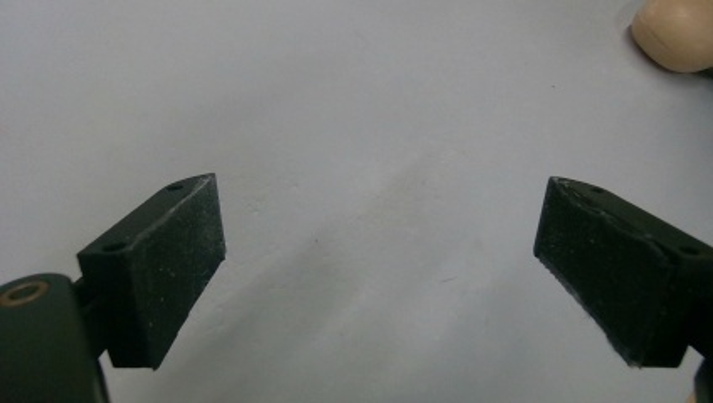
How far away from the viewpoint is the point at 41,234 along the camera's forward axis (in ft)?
0.427

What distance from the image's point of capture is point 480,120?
180mm

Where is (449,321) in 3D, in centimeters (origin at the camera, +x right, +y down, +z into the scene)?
(3.5, 4.5, 13.8)

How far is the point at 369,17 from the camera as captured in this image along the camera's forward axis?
0.652ft

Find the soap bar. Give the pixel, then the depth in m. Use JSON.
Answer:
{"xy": [678, 34], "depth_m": 0.198}

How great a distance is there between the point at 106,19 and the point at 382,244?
170mm

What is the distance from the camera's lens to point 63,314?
57 millimetres

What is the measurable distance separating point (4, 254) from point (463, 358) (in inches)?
6.53

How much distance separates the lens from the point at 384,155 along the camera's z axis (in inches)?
6.47

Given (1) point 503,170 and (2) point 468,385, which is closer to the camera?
(2) point 468,385

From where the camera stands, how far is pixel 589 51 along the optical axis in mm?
213

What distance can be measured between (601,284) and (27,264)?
0.172 meters

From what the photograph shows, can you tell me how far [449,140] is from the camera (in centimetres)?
17.3

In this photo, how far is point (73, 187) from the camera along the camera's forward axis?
13.9cm

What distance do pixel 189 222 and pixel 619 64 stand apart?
9.68 inches

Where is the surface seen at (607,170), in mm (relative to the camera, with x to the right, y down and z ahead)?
(124, -16, 178)

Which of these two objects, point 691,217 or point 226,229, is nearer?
point 226,229

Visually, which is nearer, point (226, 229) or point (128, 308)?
point (128, 308)
